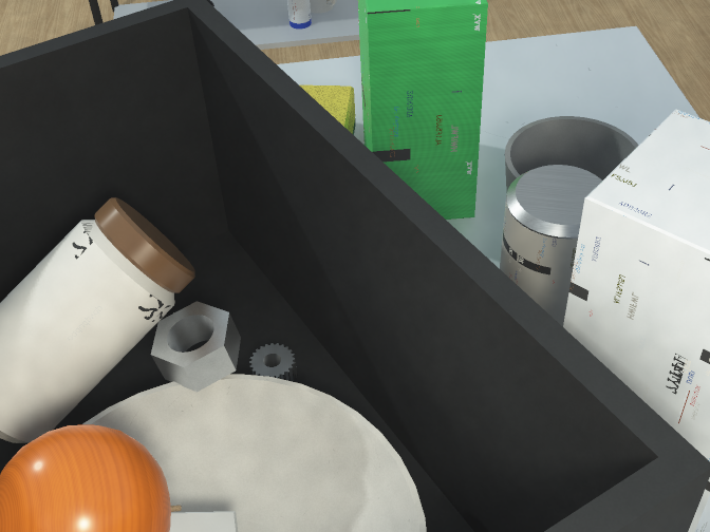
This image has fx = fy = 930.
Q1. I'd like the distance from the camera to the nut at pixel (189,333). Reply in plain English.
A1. The depth of the nut at pixel (189,333) is 0.49 metres.

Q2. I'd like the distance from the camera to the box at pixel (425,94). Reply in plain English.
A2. The depth of the box at pixel (425,94) is 0.56 metres.

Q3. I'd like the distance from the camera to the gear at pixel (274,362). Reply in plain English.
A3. The depth of the gear at pixel (274,362) is 0.54 metres.

